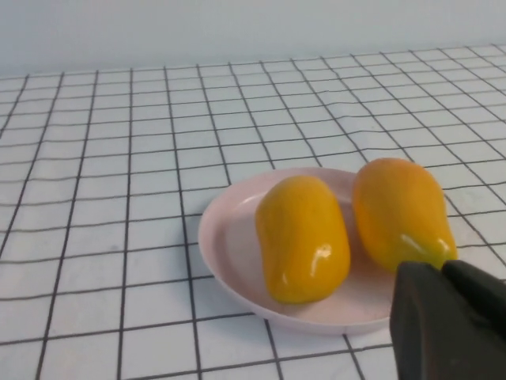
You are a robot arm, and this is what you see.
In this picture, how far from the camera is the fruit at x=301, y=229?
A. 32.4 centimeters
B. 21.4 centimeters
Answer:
A
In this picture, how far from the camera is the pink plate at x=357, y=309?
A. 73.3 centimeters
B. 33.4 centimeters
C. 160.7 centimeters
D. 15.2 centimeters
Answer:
B
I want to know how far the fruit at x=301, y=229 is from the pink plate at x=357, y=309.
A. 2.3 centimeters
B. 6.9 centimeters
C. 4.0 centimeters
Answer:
B
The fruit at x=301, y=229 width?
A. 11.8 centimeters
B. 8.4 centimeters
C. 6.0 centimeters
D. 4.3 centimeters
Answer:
C
